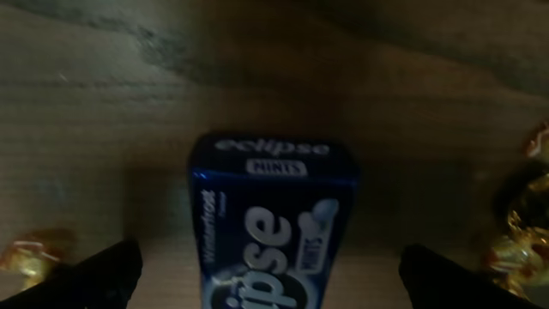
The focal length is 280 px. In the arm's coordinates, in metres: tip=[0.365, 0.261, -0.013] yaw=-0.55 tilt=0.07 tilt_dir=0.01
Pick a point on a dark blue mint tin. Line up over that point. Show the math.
Dark blue mint tin: pixel (274, 232)
Spot straight below the gripper: (273, 243)
Gap right in the picture: about -0.001 m
Gap up in the picture: about 0.026 m
Picture right, in the arm's axes = (cos(yaw), sin(yaw)) = (cos(-0.55), sin(-0.55)) = (0.853, -0.523)
Picture up, in the arm's axes = (-sin(yaw), cos(yaw)) = (0.523, 0.853)
Move = gap right * picture right + gap up * picture up = -0.001 * (0.853, -0.523) + 0.026 * (0.523, 0.853) = (0.013, 0.023) m
New position = tip + move = (0.365, 0.261) + (0.013, 0.023) = (0.378, 0.284) m
Distance to move = sqrt(0.013^2 + 0.023^2) = 0.026 m
Lined up before moving (within 0.02 m)? 0.026 >= 0.02, so no
